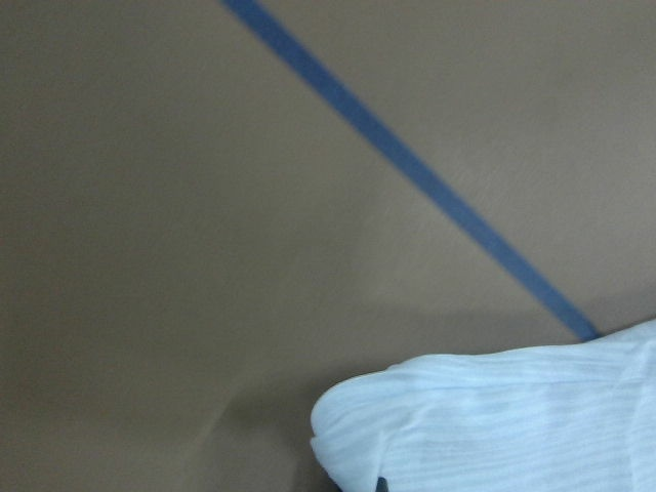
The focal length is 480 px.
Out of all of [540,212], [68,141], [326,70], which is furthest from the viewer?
[540,212]

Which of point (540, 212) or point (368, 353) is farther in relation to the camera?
point (540, 212)

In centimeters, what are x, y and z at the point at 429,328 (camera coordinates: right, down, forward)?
(4.2, 3.3, 19.6)

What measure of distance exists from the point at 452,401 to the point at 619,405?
0.09m

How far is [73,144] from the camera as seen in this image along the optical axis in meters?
0.16

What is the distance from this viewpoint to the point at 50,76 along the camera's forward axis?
15.5 centimetres

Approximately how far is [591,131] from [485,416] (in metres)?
0.14

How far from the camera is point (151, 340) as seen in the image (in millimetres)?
163

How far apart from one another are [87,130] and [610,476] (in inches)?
10.06

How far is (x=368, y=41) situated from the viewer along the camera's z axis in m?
0.19

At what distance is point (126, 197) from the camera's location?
0.16 meters

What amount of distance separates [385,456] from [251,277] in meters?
0.08

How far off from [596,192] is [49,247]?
22.7 centimetres

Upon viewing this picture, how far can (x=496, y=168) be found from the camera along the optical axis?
0.20 meters

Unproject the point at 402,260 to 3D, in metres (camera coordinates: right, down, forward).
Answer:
(0.030, 0.005, 0.192)

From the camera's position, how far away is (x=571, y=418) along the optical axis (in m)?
0.21

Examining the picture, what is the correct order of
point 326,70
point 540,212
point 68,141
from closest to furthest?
point 68,141 < point 326,70 < point 540,212

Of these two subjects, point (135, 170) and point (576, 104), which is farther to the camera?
point (576, 104)

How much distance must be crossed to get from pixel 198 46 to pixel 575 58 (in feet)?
0.55

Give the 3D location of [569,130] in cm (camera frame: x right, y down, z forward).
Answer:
(11.0, -5.4, 21.7)

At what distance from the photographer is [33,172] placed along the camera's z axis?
15.3cm

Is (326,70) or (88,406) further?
(326,70)

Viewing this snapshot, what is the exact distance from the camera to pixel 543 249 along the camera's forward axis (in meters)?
0.21
